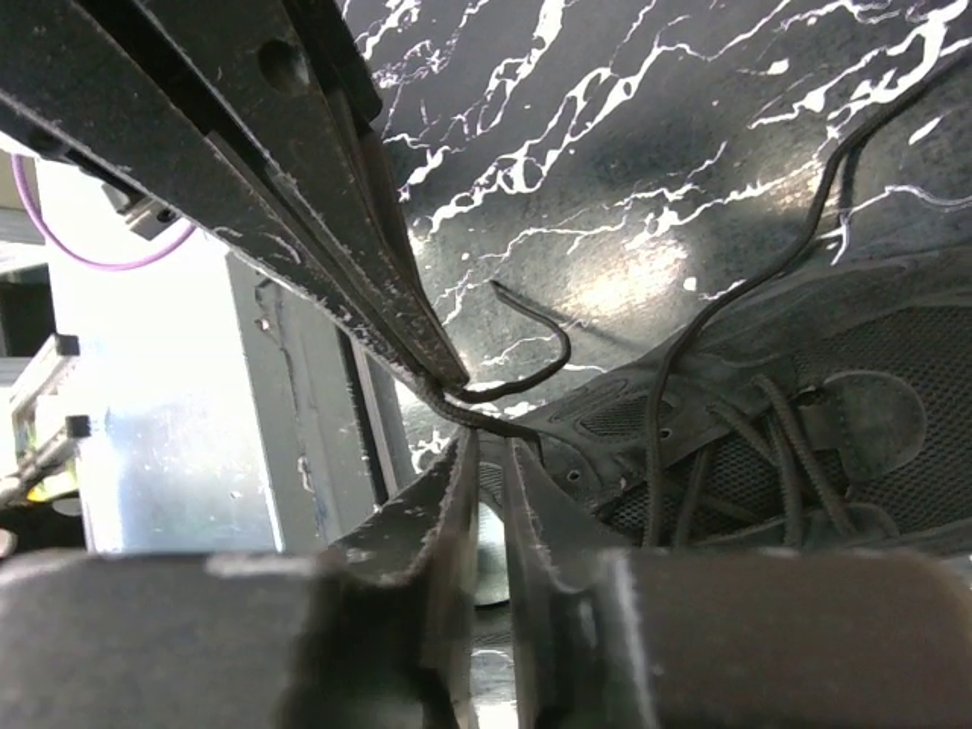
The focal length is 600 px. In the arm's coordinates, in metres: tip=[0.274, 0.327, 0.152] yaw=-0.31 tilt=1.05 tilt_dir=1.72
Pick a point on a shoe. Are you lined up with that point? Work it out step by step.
Shoe: at (817, 403)
Spot straight below the gripper: (589, 433)
Offset right in the picture ≈ 0.063 m
Offset up in the picture ≈ 0.010 m
Picture right, in the arm's axes = (cos(yaw), sin(yaw)) = (cos(-0.31), sin(-0.31)) = (0.952, -0.305)
Picture up, in the arm's axes = (-sin(yaw), cos(yaw)) = (0.305, 0.952)
Move = offset right × picture right + offset up × picture up = 0.063 × (0.952, -0.305) + 0.010 × (0.305, 0.952) = (0.063, -0.010) m
New position = tip + move = (0.274, 0.327) + (0.063, -0.010) = (0.337, 0.317) m
Length of the move = √(0.063² + (-0.010)²) = 0.064 m
Lined up (within 0.02 m)? 0.064 ≥ 0.02, so no
